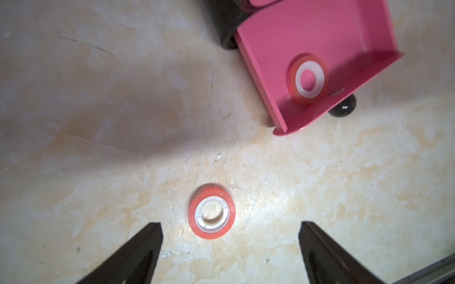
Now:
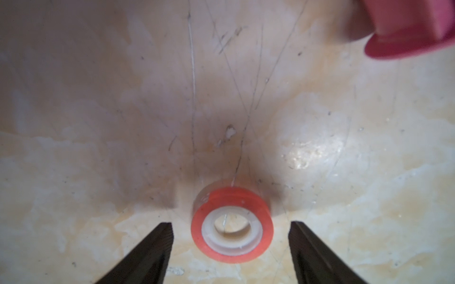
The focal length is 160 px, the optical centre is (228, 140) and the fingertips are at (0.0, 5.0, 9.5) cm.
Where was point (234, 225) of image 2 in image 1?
[212, 214]
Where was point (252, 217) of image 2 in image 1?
[225, 205]
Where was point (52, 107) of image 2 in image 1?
[125, 130]
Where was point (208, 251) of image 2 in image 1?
[196, 229]
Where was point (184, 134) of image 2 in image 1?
[196, 154]
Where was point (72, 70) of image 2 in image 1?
[146, 115]
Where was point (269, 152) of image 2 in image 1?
[236, 169]
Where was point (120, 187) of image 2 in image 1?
[148, 182]
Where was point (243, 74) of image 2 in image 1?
[228, 131]
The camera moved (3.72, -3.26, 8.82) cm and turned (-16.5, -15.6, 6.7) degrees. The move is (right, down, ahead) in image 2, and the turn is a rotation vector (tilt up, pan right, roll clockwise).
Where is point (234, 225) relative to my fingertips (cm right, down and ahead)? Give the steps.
Match in image 1: (212, 214)
Lens distortion: small
Corrected for the turn = (212, 214) rotated by (16.5, 15.6, -6.7) degrees = (261, 163)
Shift in y = 163 - 225 = -62 px
Pixels from centre = 163 - 140 = 23 px
Depth = (focal length · move down - pixels from centre · move ahead) / shift = (160 · (-3.26) - 23 · 8.82) / (-62) = (-521.6 - 202.86) / (-62) = -724.46 / (-62) = 11.7 cm
Right of the camera ≈ 0.4 cm
Down from the camera ≈ 5.9 cm
From the fingertips = (right, down, depth) - fingertips = (0.4, 5.9, 11.7) - (0.0, 5.0, 9.5) = (0.4, 0.9, 2.2) cm
Is that point where the fingertips would close? no
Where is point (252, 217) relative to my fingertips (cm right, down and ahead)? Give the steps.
Match in image 1: (225, 205)
Lens distortion: small
Corrected for the turn = (225, 205) rotated by (16.5, 15.6, -6.7) degrees = (273, 154)
Shift in y = 154 - 217 = -63 px
Pixels from centre = 154 - 140 = 14 px
Depth = (focal length · move down - pixels from centre · move ahead) / shift = (160 · (-3.26) - 14 · 8.82) / (-63) = (-521.6 - 123.48) / (-63) = -645.08 / (-63) = 10.2 cm
Right of the camera ≈ 1.6 cm
Down from the camera ≈ 4.7 cm
From the fingertips = (right, down, depth) - fingertips = (1.6, 4.7, 10.2) - (0.0, 5.0, 9.5) = (1.6, -0.3, 0.7) cm
Is that point where the fingertips would close? maybe
